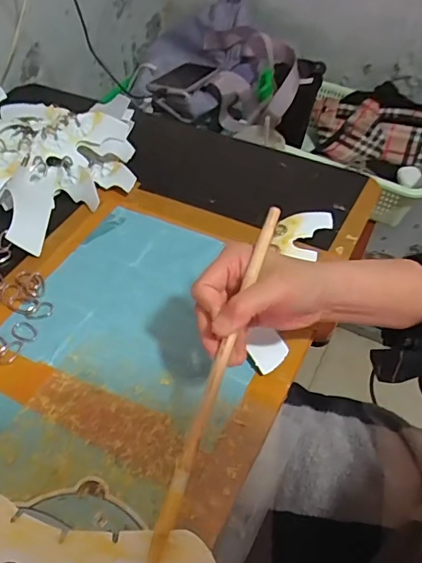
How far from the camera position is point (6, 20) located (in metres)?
0.742

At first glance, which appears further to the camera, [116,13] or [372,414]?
[116,13]

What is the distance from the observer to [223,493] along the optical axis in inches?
13.60

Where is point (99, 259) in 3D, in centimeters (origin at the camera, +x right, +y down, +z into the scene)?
(-12.6, -2.2, 52.0)

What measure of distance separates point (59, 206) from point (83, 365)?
26.6 cm

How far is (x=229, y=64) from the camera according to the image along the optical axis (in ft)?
3.207

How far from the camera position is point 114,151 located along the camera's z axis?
2.033 feet

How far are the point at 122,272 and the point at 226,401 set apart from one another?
185 mm

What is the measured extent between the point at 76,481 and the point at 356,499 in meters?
0.291

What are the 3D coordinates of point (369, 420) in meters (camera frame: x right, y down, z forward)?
(0.181, 0.161, 0.526)

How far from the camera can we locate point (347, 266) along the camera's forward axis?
1.271 ft

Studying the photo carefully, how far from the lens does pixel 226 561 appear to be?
1.017ft

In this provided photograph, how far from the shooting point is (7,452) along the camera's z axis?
0.358 meters

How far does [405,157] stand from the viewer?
0.966m

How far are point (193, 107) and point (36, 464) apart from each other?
70.0cm

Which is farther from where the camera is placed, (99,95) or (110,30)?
(99,95)

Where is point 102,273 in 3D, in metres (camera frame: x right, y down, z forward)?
(-0.119, -0.007, 0.504)

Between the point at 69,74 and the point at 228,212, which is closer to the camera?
the point at 228,212

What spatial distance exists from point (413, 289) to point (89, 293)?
0.307m

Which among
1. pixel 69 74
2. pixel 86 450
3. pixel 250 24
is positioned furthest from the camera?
pixel 69 74

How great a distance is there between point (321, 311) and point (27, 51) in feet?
2.315

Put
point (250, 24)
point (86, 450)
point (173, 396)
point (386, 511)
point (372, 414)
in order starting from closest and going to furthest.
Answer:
1. point (86, 450)
2. point (173, 396)
3. point (386, 511)
4. point (372, 414)
5. point (250, 24)

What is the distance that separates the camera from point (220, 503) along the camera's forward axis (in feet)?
1.118
